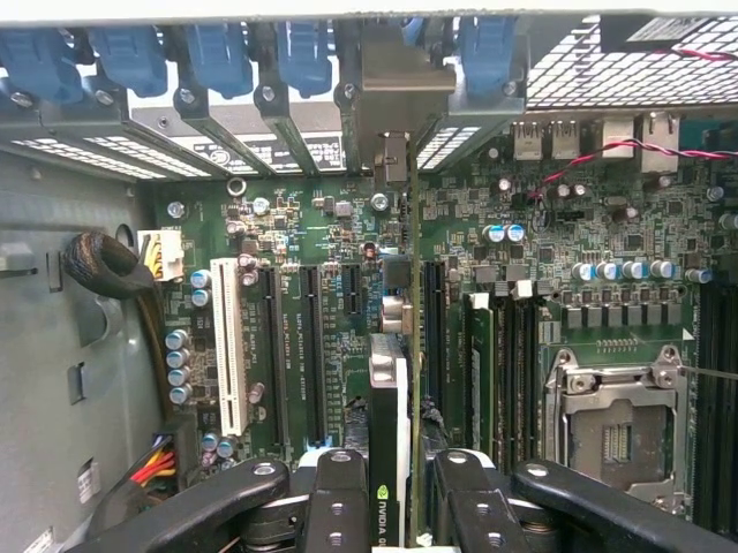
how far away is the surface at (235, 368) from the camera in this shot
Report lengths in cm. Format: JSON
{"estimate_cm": 21.8}
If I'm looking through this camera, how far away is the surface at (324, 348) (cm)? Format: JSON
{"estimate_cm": 23.0}
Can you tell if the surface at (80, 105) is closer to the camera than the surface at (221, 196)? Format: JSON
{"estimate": true}
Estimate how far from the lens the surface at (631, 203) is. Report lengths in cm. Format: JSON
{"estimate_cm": 22.8}
